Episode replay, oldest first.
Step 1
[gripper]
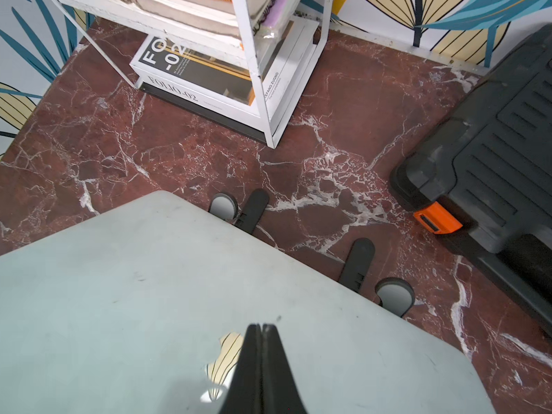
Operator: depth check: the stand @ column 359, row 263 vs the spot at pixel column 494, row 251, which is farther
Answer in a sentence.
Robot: It would be the stand @ column 359, row 263.
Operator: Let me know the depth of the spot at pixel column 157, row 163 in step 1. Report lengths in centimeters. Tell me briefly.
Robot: Roughly 39.6cm from the viewpoint.
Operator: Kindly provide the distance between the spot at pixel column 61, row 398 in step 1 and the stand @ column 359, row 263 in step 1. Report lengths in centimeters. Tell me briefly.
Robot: About 31.7cm apart.
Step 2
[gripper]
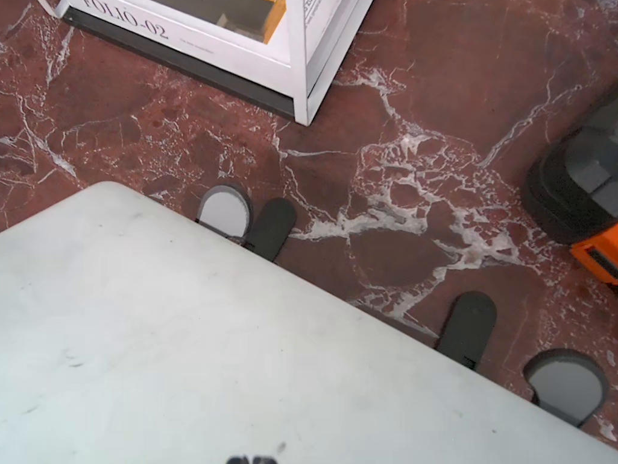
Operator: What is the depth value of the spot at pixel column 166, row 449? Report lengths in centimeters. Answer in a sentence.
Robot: It's 13.2cm away.
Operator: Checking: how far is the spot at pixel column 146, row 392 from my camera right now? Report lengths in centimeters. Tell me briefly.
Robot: Around 14.4cm.
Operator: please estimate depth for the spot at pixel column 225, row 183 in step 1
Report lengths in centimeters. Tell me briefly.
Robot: Roughly 37.9cm from the viewpoint.
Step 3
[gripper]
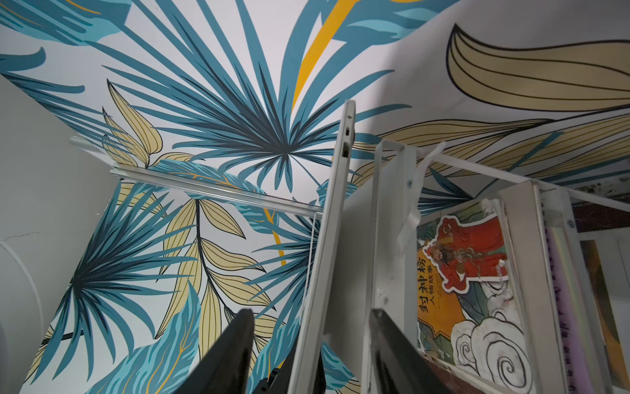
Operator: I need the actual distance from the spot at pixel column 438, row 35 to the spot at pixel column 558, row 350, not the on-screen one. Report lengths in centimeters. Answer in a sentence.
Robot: It comes to 26.6cm.
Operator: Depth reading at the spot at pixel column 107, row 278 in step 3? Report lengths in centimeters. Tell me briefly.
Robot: Somewhere near 58.1cm.
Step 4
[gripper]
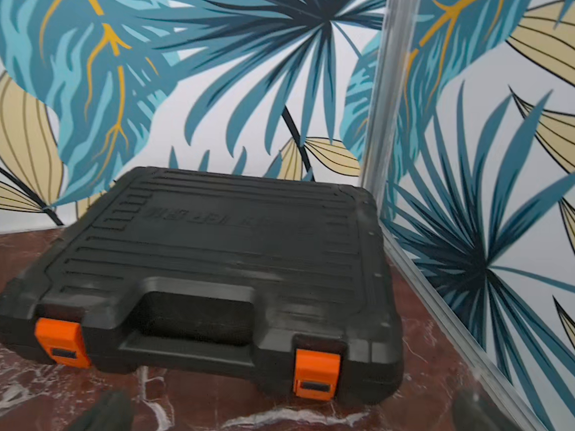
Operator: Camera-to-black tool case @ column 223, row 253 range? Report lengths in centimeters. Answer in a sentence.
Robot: The black tool case @ column 223, row 253 sits about 35.4cm away.
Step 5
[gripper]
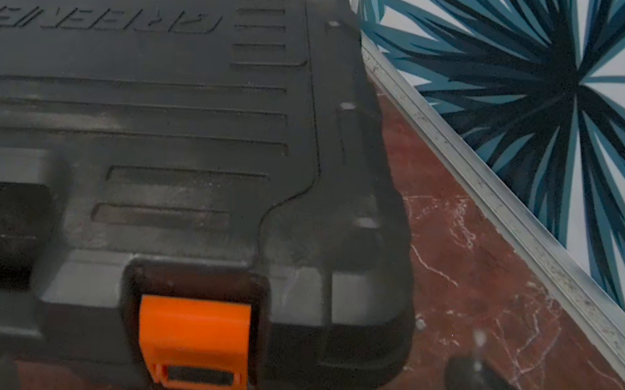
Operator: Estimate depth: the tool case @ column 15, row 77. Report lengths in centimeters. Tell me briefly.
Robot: 18.7cm.
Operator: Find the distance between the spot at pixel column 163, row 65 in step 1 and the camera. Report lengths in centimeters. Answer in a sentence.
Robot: It's roughly 37.3cm from the lens.
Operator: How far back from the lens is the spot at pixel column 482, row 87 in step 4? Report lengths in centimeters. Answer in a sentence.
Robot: Its depth is about 38.4cm.
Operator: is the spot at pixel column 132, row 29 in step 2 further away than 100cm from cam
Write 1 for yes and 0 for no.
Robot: 0
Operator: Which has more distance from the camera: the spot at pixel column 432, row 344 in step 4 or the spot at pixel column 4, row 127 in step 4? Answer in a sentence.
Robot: The spot at pixel column 4, row 127 in step 4, it's more distant.
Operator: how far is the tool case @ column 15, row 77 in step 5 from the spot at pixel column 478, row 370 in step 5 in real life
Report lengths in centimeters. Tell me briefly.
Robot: Roughly 21.0cm in a straight line.
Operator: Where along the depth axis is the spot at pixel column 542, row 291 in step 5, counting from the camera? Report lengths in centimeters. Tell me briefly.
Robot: 25.3cm or so.
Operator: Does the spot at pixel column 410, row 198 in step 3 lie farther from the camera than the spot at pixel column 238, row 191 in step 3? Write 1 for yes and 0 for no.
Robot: 0
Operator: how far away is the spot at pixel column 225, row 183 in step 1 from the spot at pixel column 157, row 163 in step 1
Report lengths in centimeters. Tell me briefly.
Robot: Around 13.0cm, point to point.
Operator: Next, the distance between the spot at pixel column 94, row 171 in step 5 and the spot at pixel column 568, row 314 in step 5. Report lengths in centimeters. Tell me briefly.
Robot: About 22.6cm apart.
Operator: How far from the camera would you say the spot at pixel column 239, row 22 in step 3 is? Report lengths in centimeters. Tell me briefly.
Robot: Looks like 21.9cm.
